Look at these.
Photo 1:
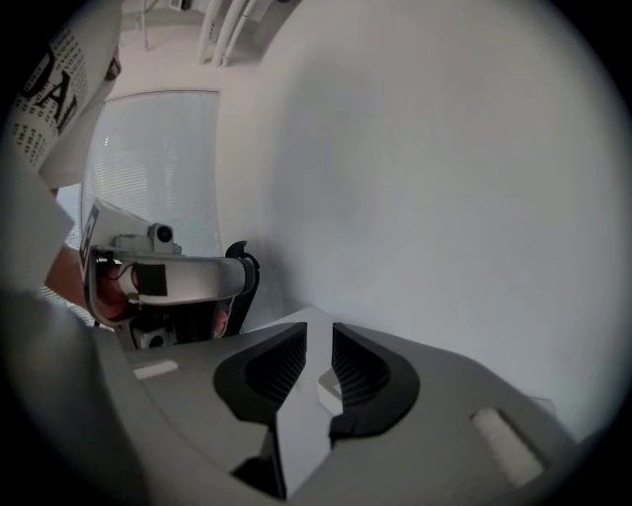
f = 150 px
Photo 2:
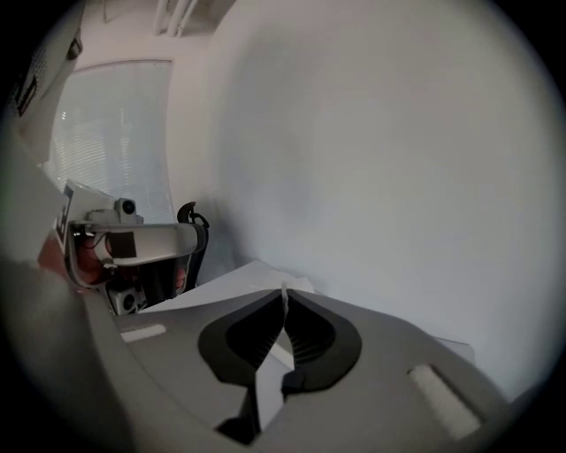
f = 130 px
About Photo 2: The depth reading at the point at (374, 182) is 24cm.
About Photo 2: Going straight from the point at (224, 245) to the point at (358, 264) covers 100cm.
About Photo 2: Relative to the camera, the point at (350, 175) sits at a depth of 28cm.
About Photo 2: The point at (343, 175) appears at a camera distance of 29cm.
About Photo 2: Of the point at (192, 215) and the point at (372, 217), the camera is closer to the point at (372, 217).
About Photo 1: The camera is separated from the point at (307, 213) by 60cm.
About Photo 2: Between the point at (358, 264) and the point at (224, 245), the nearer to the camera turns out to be the point at (358, 264).
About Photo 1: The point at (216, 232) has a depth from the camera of 101cm.
